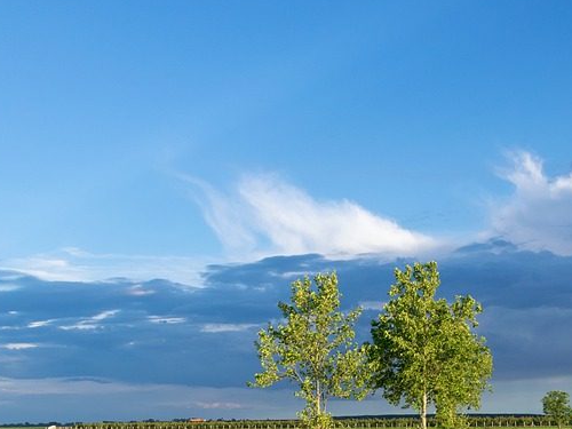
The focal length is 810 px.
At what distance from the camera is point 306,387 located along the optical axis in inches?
1649

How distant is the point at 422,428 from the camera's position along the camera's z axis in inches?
1990

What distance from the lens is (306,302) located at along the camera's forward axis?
140 ft

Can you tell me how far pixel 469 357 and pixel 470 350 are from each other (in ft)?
2.71

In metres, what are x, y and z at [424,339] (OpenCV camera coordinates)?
(8.86, 7.98, 51.57)

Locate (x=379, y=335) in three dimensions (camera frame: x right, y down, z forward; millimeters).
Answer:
(6214, 8105, 53968)

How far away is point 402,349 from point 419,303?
3.13m

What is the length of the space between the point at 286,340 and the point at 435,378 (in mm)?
13652

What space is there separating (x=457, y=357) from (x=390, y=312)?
5104 millimetres

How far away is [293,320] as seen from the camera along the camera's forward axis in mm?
42275

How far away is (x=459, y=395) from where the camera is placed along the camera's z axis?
5415 cm

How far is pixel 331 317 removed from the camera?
42678 mm

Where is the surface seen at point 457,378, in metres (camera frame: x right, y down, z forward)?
(11.13, 10.67, 52.53)

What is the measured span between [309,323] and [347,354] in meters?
2.54

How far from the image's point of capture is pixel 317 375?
1660 inches

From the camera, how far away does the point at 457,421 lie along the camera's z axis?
197 feet

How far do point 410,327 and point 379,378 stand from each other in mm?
4725

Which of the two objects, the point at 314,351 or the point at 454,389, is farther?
the point at 454,389

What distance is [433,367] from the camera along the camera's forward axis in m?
51.7
